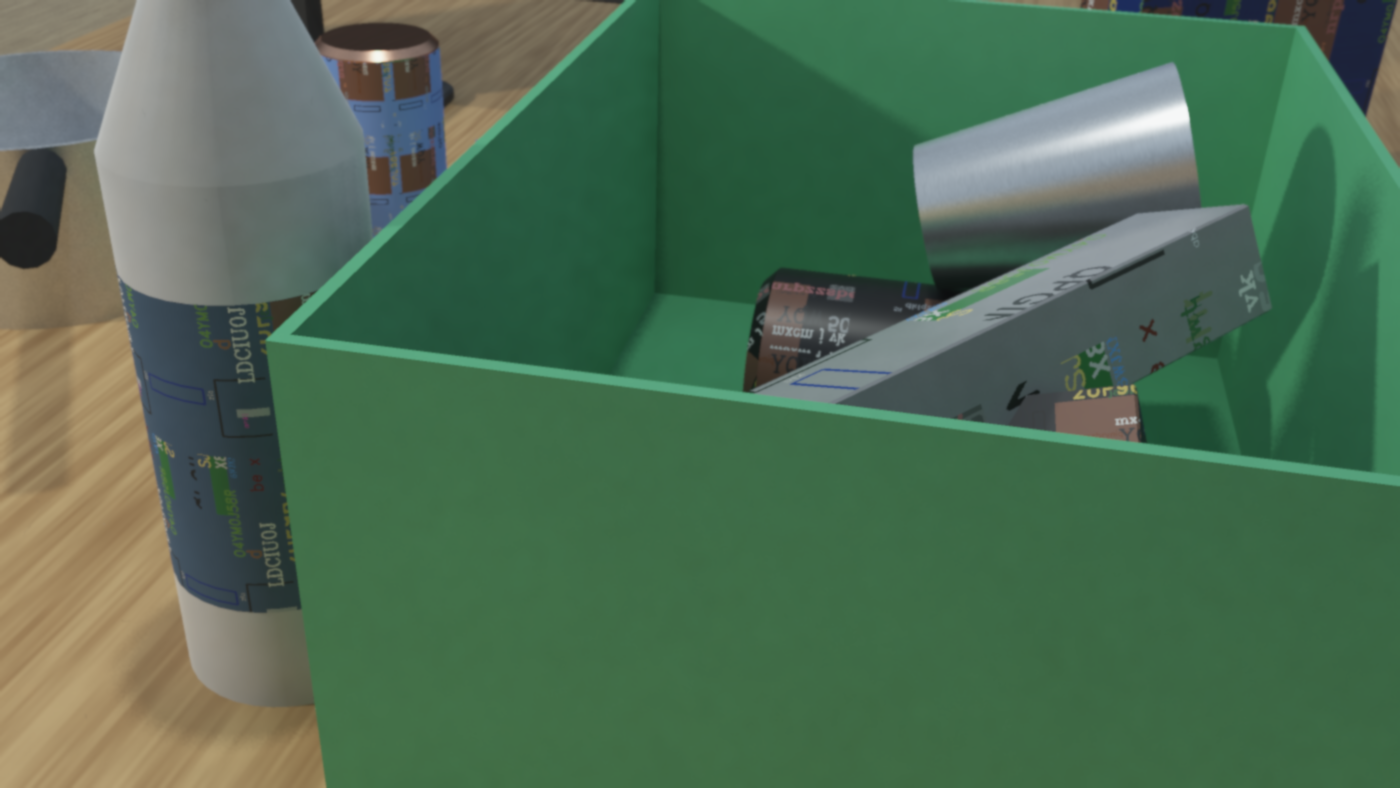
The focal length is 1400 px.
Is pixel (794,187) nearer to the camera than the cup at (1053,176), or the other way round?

the cup at (1053,176)

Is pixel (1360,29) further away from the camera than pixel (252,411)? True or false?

true

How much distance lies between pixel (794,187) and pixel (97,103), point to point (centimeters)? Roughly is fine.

42 cm

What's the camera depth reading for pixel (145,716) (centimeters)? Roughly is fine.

47 cm

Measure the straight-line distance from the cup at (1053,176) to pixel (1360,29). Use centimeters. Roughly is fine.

48 cm

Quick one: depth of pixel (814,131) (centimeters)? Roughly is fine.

69 cm

